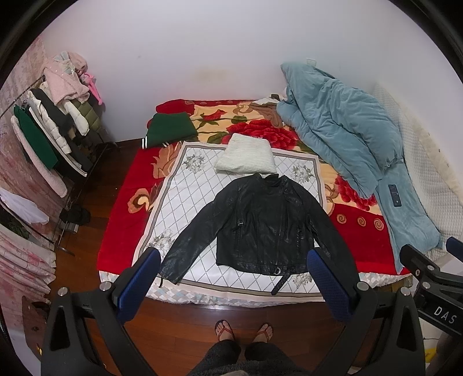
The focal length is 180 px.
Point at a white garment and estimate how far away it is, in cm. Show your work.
Location: (246, 154)
Edges: (224, 151), (273, 158)
Size in pixels = √((273 − 224)² + (158 − 151)²) = 49 px
Actual size ≈ 26.7 cm
Distance from the camera = focal length × actual size ÷ size in pixels = 180 × 26.7 ÷ 49 = 98.1 cm
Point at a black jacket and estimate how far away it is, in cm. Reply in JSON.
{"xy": [266, 224], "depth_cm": 77.3}
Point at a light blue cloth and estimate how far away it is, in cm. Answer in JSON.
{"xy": [343, 123], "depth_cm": 87.4}
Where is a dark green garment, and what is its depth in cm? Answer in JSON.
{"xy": [167, 128], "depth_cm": 108.4}
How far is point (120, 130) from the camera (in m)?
1.642
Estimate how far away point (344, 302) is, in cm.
6.1
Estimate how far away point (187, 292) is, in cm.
61.5
